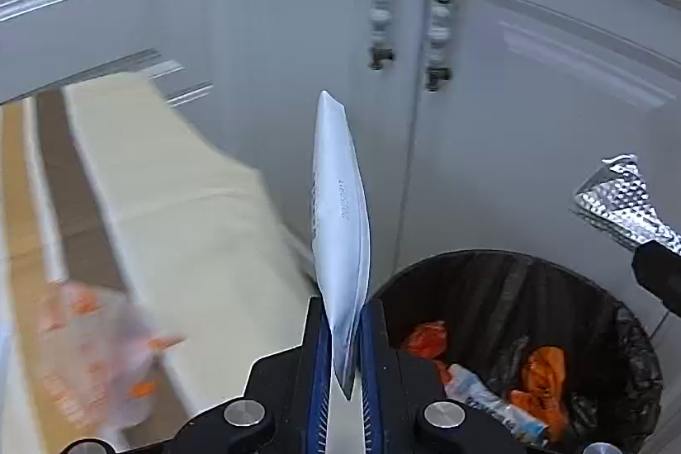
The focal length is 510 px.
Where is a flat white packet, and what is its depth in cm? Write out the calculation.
Location: (340, 228)
Edge pixels: (311, 244), (371, 244)
Apparent size = 371 - 311 = 60 px
Real size ≈ 1.6 cm
Distance = focal length · real size / apparent size = 510 · 1.6 / 60 = 13.6 cm
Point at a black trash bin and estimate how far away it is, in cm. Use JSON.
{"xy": [627, 323], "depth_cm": 41.1}
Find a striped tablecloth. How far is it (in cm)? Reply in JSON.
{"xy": [115, 186], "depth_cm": 28.0}
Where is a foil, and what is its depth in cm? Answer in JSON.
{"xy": [619, 195], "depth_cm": 18.3}
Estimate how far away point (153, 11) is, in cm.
69.2
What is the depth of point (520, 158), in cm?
48.2
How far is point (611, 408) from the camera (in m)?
0.39
